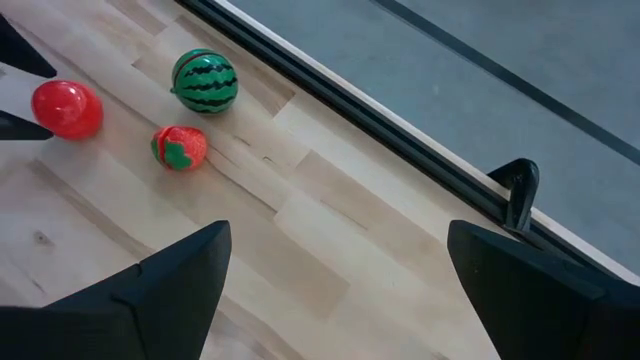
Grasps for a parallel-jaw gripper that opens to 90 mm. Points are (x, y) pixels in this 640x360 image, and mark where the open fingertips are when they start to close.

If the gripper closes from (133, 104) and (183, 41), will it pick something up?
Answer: No

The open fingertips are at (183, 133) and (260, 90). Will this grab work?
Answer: No

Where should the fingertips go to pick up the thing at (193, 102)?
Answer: [[162, 101], [246, 76]]

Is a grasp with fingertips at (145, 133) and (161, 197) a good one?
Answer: No

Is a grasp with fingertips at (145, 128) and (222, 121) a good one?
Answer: No

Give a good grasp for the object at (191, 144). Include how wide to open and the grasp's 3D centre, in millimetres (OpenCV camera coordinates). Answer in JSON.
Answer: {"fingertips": [[153, 173], [215, 135]], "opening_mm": 70, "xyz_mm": [-132, -25, 321]}

